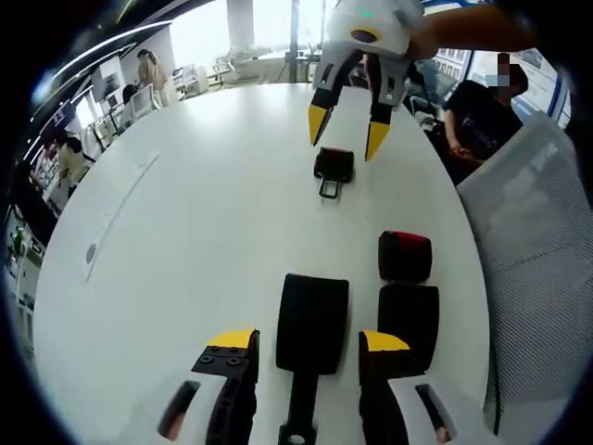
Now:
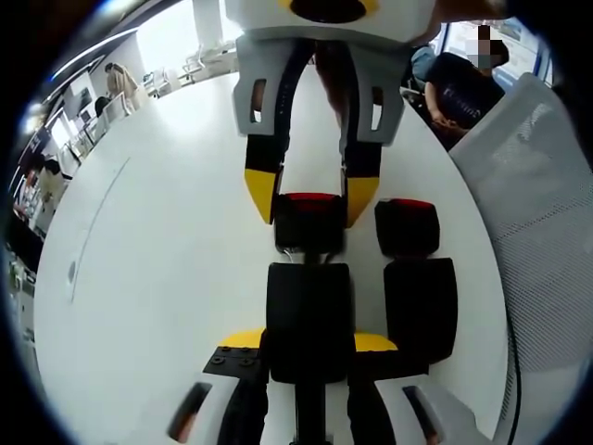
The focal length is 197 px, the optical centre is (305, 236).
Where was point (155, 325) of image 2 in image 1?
[170, 311]
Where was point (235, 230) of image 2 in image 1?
[256, 238]
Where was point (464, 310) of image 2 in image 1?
[446, 334]
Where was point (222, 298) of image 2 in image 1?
[238, 296]
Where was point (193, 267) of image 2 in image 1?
[213, 265]
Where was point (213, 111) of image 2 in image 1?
[242, 118]
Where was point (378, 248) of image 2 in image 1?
[377, 273]
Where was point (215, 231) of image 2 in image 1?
[237, 236]
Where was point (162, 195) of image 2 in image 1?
[189, 193]
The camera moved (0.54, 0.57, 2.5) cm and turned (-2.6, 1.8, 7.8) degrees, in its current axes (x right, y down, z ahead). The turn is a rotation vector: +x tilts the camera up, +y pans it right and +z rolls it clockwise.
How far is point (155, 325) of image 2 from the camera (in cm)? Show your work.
Same point in image 1: (170, 311)
Lens distortion: too large to triangulate
Depth: about 11.5 cm
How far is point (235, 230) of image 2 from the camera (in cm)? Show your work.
Same point in image 1: (256, 238)
Lens distortion: small
Corrected for the turn = (256, 238) rotated by (2.6, -1.8, -7.8) degrees = (250, 236)
Shift in x = 250 - 235 = 15 px
Pixels from centre = 250 - 305 = -55 px
Depth = (focal length * move right - pixels from centre * move ahead) / shift = (197 * 0.54 - (-55) * 2.5) / 15 = (106.38 - (-137.5)) / 15 = 243.88 / 15 = 16.3 cm
